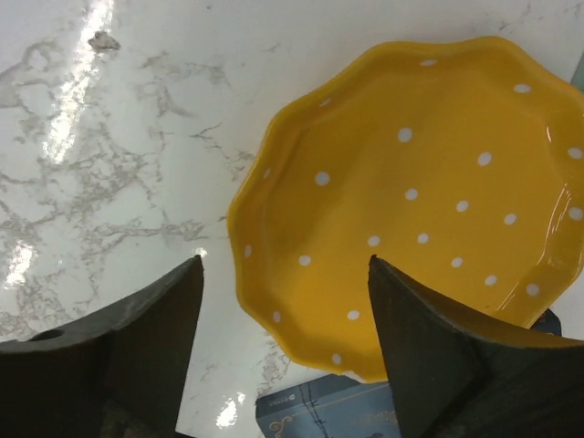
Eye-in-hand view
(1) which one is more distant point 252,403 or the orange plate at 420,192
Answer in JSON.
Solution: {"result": "point 252,403"}
